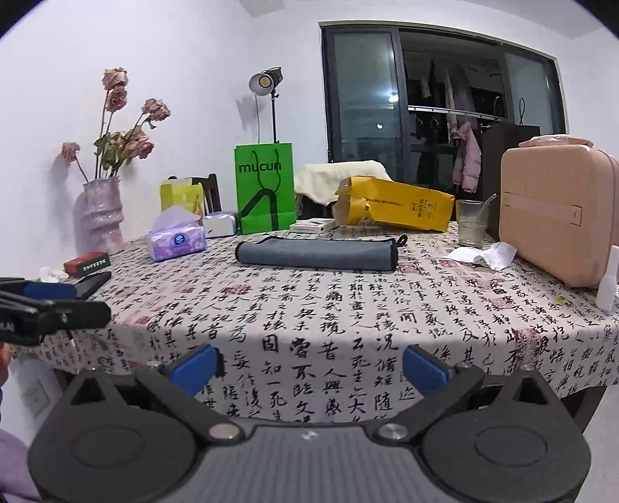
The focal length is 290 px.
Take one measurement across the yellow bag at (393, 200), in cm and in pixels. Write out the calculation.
True size: about 11.1 cm
Edges: (392, 224), (395, 181)
Apparent size = sqrt((395 - 392)^2 + (224 - 181)^2) = 43 px
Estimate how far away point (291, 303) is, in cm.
36.0
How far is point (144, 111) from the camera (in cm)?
65.6
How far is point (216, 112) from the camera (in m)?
1.49
